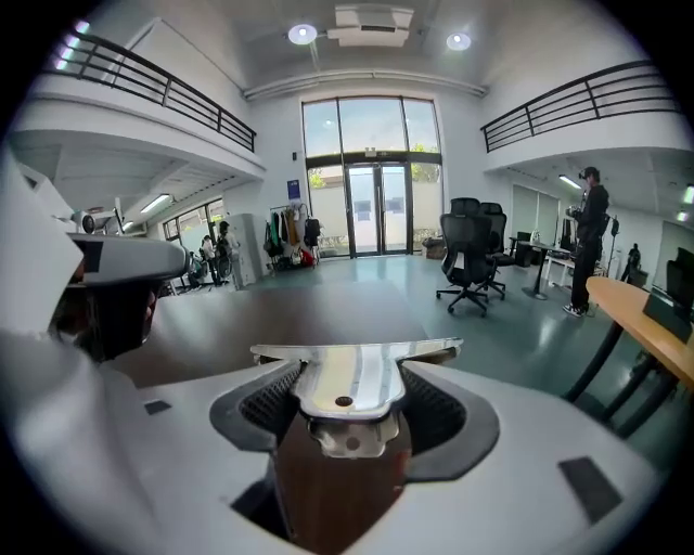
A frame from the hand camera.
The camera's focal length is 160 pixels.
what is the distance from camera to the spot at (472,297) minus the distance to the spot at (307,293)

The depth gap between the spot at (307,293) and the farther spot at (472,297) is 1.07 m.

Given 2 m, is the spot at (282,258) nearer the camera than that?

no

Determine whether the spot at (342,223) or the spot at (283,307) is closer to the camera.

When the spot at (342,223) and the spot at (283,307) are compared by distance to the camera, the closer is the spot at (283,307).

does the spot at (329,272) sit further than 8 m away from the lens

no

